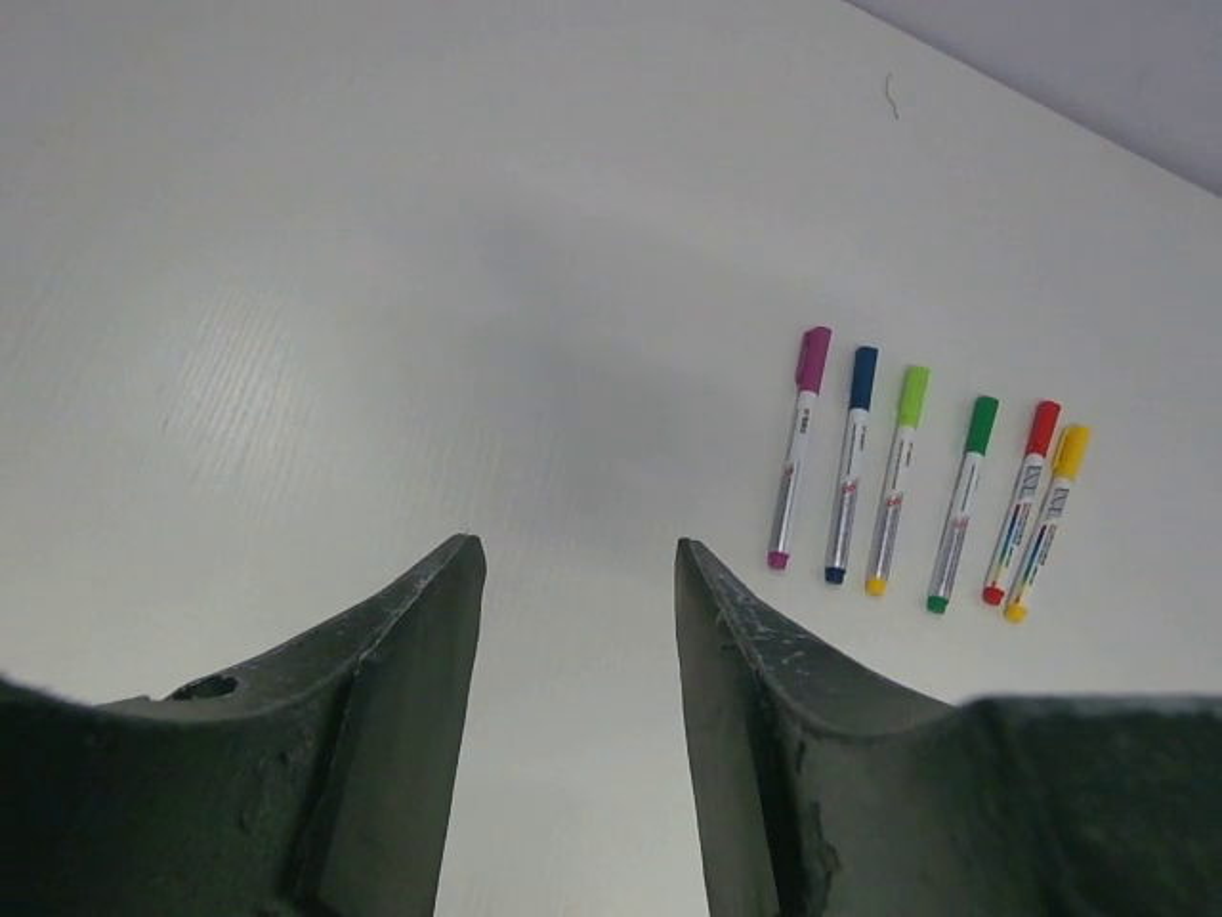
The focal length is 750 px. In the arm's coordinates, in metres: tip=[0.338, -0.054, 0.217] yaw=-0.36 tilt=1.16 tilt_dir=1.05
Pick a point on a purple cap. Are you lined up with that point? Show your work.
Purple cap: at (816, 339)
Where the gripper would land, going straight down: (467, 619)
Error right in the picture ~ 0.187 m
Error up in the picture ~ 0.159 m
Picture right, in the arm's axes = (cos(yaw), sin(yaw)) = (cos(-0.36), sin(-0.36)) = (0.936, -0.352)
Picture up, in the arm's axes = (-sin(yaw), cos(yaw)) = (0.352, 0.936)
Move = error right * picture right + error up * picture up = 0.187 * (0.936, -0.352) + 0.159 * (0.352, 0.936) = (0.231, 0.083) m
Target = tip + move = (0.338, -0.054) + (0.231, 0.083) = (0.569, 0.029) m
Distance to move = sqrt(0.231**2 + 0.083**2) = 0.245 m
Lined up (within 0.02 m)? 0.245 >= 0.02, so no
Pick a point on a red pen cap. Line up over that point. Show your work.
Red pen cap: at (1051, 411)
Where the gripper would land, going straight down: (467, 619)
Error right in the picture ~ 0.355 m
Error up in the picture ~ 0.134 m
Picture right, in the arm's axes = (cos(yaw), sin(yaw)) = (cos(-0.36), sin(-0.36)) = (0.936, -0.352)
Picture up, in the arm's axes = (-sin(yaw), cos(yaw)) = (0.352, 0.936)
Move = error right * picture right + error up * picture up = 0.355 * (0.936, -0.352) + 0.134 * (0.352, 0.936) = (0.379, 0.000) m
Target = tip + move = (0.338, -0.054) + (0.379, 0.000) = (0.717, -0.054) m
Distance to move = sqrt(0.379**2 + 0.000**2) = 0.379 m
Lined up already (within 0.02 m)? 0.379 >= 0.02, so no
